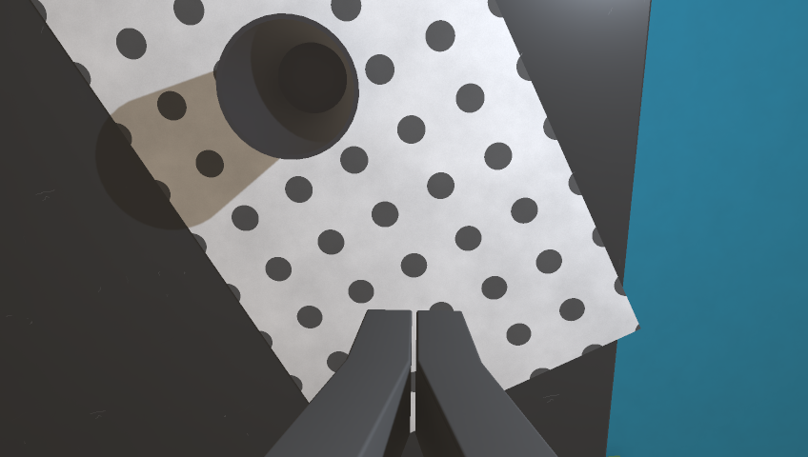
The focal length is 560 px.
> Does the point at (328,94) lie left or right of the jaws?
Aligning the TCP with the point at (328,94) requires a shift to the left.
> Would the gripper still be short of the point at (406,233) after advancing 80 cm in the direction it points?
no
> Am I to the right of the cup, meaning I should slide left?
yes
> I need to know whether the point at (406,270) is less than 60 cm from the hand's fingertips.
yes
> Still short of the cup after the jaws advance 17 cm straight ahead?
yes
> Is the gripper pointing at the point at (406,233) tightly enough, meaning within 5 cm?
no
